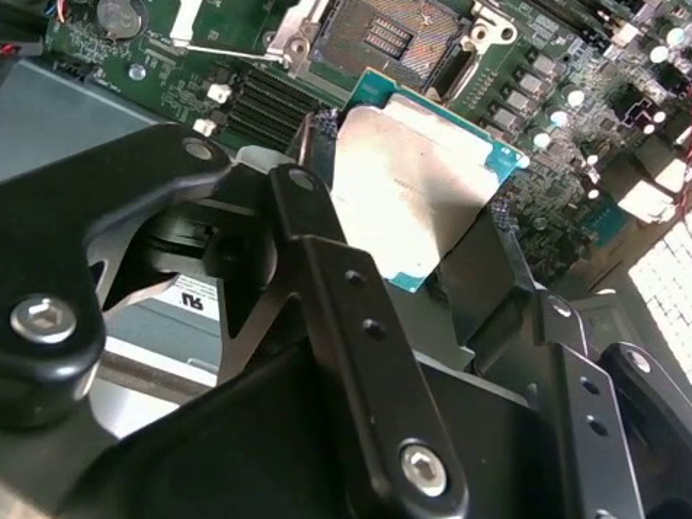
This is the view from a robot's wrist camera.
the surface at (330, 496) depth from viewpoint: 6.4 cm
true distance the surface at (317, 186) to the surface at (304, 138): 2.6 cm
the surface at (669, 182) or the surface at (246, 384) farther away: The surface at (669, 182)
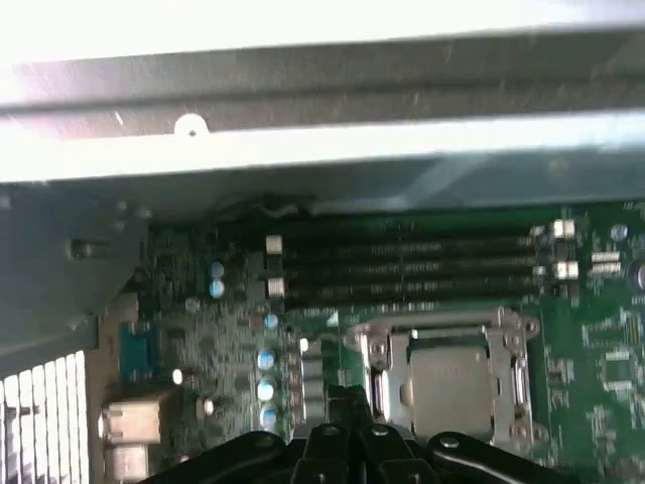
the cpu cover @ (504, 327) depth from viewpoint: 20.4 cm
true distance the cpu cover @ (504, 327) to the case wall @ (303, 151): 18.1 cm
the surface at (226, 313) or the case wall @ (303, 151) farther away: The surface at (226, 313)
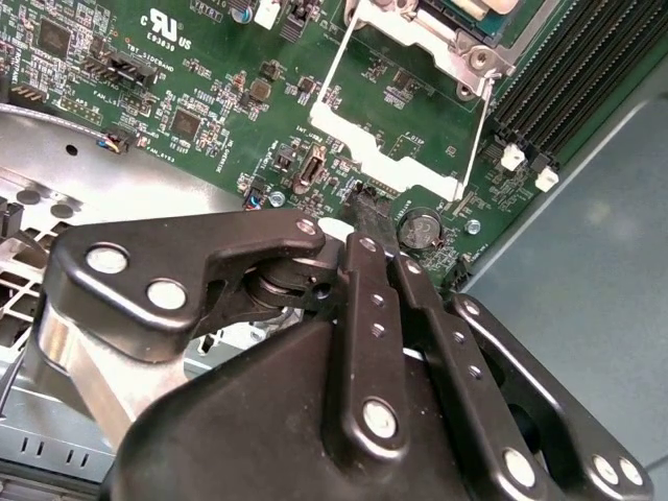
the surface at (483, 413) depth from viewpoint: 7.5 cm
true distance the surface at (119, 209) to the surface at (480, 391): 21.0 cm
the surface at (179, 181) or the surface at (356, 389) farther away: The surface at (179, 181)
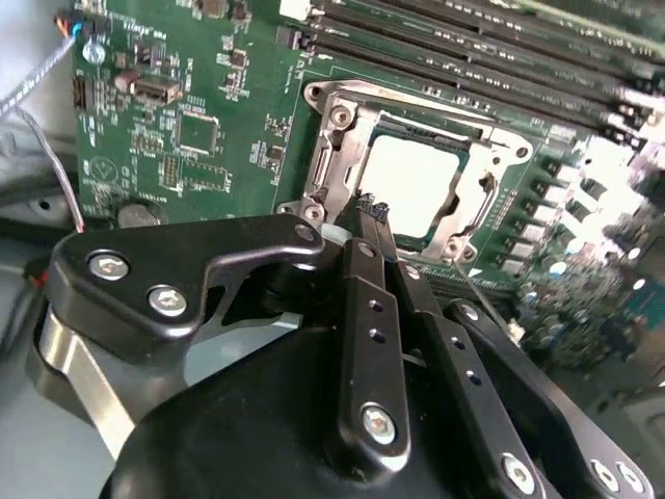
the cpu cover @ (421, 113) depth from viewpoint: 17.1 cm
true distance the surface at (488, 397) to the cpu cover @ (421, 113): 12.5 cm
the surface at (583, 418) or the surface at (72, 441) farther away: The surface at (72, 441)
